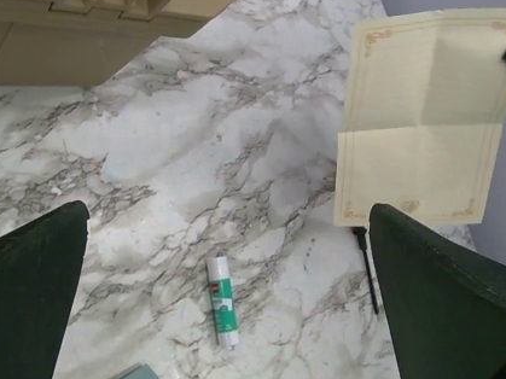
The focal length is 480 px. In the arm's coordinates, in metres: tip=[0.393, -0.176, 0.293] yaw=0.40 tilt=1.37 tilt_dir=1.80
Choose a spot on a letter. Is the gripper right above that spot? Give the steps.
Letter: at (428, 120)
Where the gripper would land: (9, 304)
Offset right in the picture ≈ 0.250 m
Offset up in the picture ≈ 0.147 m
Picture right, in the arm's axes = (cos(yaw), sin(yaw)) = (cos(0.40), sin(0.40)) = (0.921, 0.389)
Picture up, in the arm's axes = (-sin(yaw), cos(yaw)) = (-0.389, 0.921)
Move = offset right × picture right + offset up × picture up = 0.250 × (0.921, 0.389) + 0.147 × (-0.389, 0.921) = (0.173, 0.233) m
Target = tip + move = (0.393, -0.176) + (0.173, 0.233) = (0.566, 0.057) m
Distance to move = √(0.173² + 0.233²) = 0.290 m
Lined up (within 0.02 m)? 0.290 ≥ 0.02, so no
